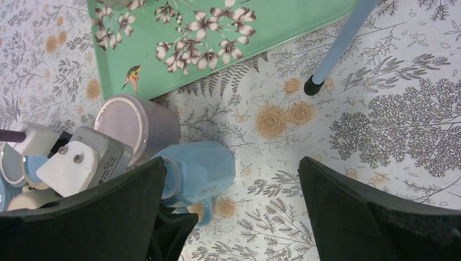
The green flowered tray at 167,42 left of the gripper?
Yes.
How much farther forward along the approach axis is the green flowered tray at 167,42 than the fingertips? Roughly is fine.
~0.29 m.
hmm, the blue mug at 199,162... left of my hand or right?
Left.
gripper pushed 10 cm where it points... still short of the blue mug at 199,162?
No.
